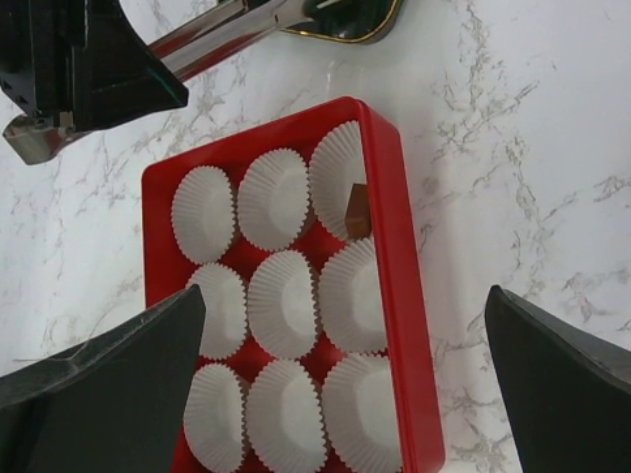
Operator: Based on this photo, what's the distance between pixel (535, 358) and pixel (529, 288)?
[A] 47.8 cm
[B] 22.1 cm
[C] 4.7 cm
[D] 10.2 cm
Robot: B
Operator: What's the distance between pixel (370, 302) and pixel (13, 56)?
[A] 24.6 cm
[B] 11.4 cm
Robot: A
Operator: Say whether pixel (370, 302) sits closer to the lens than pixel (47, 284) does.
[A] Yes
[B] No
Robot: A
